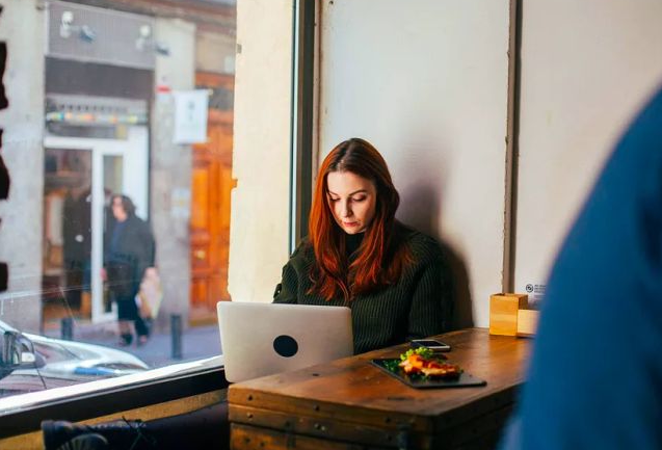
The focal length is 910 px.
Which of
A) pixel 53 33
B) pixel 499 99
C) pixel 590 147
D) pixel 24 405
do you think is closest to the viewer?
pixel 590 147

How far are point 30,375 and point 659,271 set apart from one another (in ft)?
8.55

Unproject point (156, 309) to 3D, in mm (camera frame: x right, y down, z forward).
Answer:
(-1612, 778, 8447)

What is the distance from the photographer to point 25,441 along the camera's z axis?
8.53ft

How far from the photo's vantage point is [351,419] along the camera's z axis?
6.47ft

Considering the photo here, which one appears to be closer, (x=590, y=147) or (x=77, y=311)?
(x=590, y=147)

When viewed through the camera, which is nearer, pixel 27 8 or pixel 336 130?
pixel 27 8

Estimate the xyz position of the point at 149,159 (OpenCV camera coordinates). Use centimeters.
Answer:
(-158, -57, 797)

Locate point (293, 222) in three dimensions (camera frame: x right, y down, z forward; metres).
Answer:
(-0.16, -0.01, 3.79)

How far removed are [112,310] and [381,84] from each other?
2.39m

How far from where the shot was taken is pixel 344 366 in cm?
244

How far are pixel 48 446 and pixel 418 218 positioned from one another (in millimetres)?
1655

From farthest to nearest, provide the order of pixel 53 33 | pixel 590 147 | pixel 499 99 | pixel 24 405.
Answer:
pixel 53 33, pixel 499 99, pixel 24 405, pixel 590 147

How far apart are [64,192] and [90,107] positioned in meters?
2.12

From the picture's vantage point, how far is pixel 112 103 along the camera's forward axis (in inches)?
269

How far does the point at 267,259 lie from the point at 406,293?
2.73 ft

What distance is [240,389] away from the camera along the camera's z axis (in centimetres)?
215

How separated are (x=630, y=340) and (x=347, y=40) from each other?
3.12 meters

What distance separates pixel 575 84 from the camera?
184 centimetres

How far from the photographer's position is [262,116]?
12.7 feet

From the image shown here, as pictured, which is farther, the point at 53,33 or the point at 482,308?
the point at 53,33

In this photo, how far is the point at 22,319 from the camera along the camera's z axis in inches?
116

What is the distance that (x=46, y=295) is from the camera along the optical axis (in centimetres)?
317
